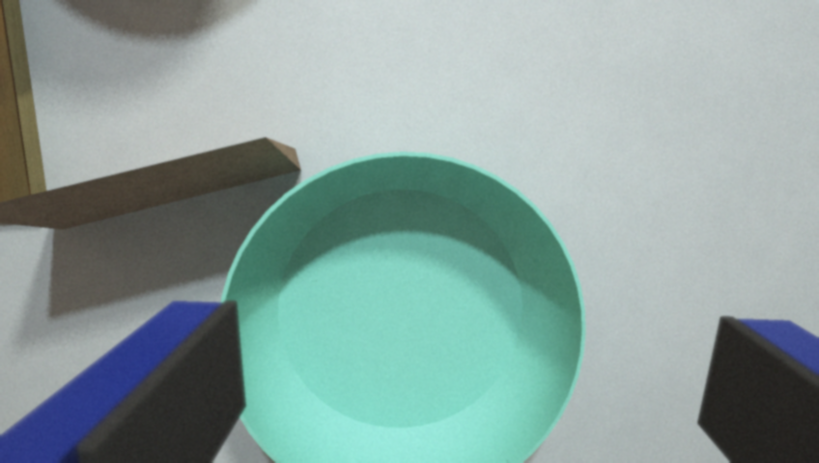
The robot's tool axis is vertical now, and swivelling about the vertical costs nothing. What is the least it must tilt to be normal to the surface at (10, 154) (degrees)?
0
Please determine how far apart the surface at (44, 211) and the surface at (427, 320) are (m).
0.157
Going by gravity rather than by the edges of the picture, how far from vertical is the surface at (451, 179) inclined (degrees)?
30
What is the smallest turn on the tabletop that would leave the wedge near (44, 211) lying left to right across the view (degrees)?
14
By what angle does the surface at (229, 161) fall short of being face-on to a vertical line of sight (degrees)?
79
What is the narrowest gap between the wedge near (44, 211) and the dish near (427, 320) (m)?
0.013
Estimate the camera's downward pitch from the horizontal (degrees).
83
